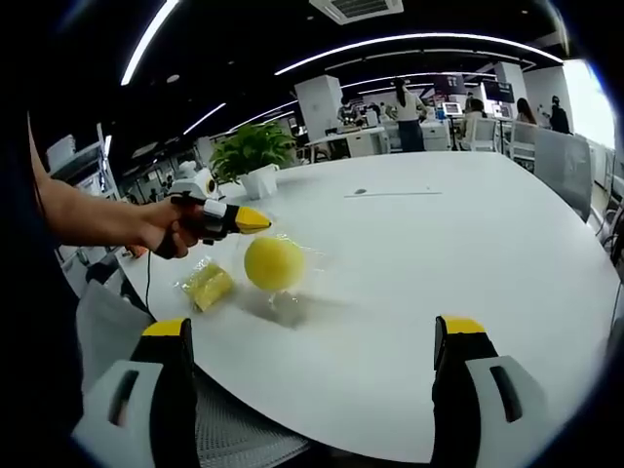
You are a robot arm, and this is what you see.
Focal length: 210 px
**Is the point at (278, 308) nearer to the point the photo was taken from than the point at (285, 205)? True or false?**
true

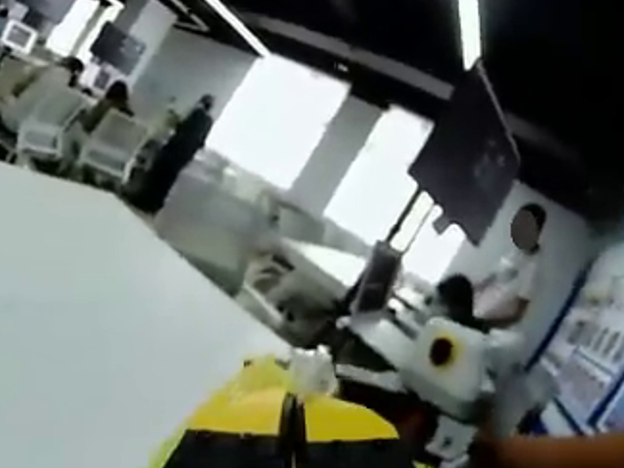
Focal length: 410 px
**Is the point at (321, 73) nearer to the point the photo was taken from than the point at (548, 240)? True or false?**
false

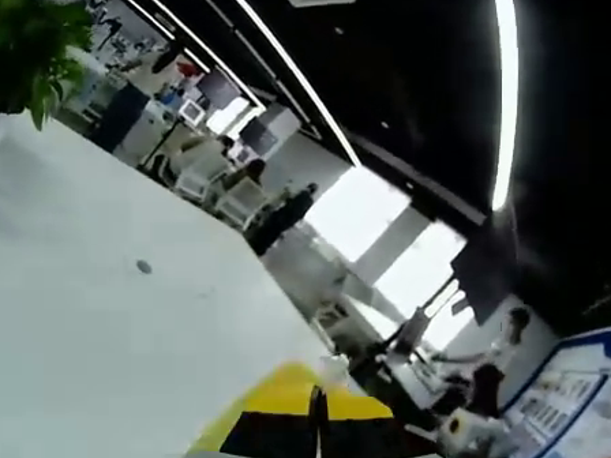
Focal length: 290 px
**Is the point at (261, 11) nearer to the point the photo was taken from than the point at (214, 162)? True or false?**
false

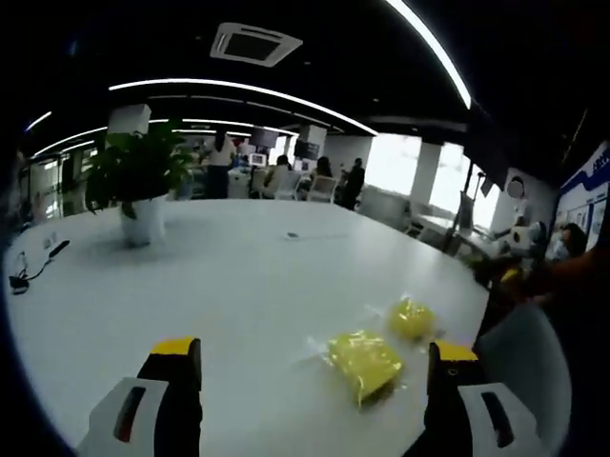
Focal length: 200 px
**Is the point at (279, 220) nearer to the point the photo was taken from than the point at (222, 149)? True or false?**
true

